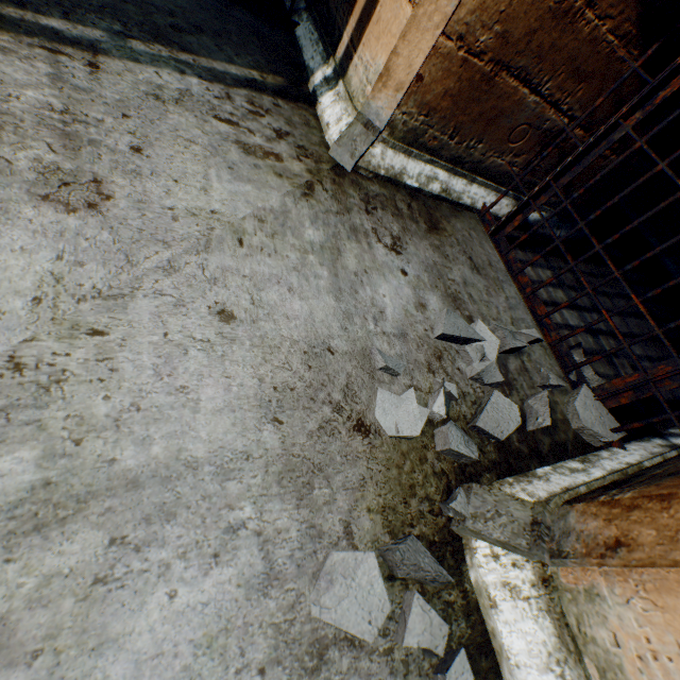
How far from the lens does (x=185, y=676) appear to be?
0.59 meters

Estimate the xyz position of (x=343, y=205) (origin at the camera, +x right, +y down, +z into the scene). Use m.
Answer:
(0.02, -0.61, 1.54)

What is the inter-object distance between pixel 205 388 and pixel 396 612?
70 centimetres

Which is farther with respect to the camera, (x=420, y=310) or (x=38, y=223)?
(x=420, y=310)

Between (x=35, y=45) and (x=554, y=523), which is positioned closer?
(x=554, y=523)

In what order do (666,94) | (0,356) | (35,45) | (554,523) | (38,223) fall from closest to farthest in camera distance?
(0,356), (38,223), (554,523), (35,45), (666,94)

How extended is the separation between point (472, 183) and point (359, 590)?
2151mm

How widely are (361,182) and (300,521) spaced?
1542 millimetres

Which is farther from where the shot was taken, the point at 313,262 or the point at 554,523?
the point at 313,262

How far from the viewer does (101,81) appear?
119 cm

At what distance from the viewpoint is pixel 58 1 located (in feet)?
4.24

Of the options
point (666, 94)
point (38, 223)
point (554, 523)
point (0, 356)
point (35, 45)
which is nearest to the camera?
point (0, 356)

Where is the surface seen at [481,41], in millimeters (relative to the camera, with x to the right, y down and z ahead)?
(592, -1245, 1420)

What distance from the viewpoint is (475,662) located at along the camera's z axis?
833mm

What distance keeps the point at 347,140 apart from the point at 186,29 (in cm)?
93

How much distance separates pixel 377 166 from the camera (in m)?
1.75

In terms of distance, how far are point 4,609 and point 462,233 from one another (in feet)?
7.15

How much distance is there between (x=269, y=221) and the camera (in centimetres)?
125

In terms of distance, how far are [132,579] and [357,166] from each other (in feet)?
5.83

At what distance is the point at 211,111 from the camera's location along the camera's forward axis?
4.63 feet

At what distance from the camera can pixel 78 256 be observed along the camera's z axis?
0.85 metres

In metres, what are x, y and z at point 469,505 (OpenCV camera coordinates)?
(0.37, 0.48, 0.98)

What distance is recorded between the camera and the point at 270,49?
1962 millimetres
